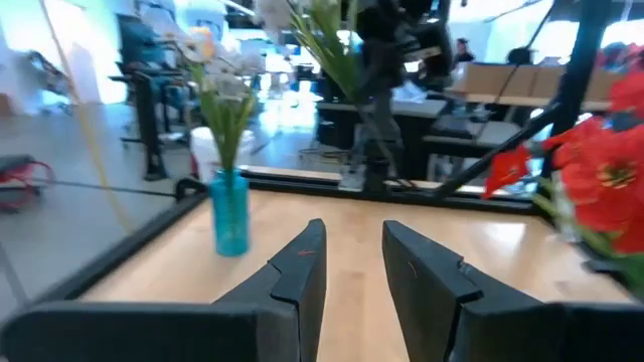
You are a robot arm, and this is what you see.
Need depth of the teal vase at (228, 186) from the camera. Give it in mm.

489

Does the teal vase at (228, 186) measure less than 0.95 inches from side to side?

No

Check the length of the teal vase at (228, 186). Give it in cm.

13.5

